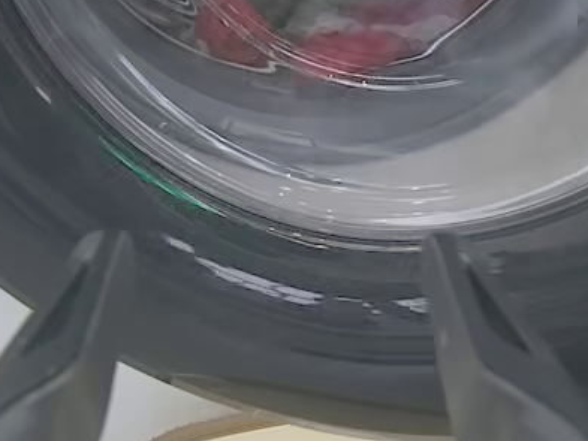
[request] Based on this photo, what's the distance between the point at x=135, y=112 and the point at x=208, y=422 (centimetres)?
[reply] 19.5 centimetres
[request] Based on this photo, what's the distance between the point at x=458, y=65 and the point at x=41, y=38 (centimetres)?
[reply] 20.0 centimetres
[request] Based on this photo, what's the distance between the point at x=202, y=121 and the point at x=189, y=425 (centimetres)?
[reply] 18.5 centimetres
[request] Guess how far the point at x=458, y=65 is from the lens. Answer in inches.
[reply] 14.3 inches
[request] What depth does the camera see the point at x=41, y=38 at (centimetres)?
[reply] 31.4 centimetres
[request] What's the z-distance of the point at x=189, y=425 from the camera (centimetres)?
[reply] 43.5 centimetres
